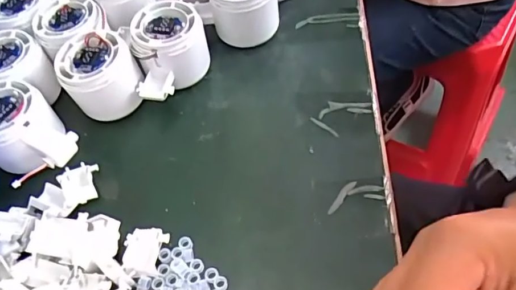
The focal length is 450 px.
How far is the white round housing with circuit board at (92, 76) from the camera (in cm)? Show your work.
Opposite edges: (80, 35), (122, 119)
Physical size ≈ 7.7 cm
Size in the image = √((122 - 80)² + (119 - 35)²) = 94 px
Depth = focal length × physical size / size in the image = 450 × 7.7 / 94 = 36.9 cm
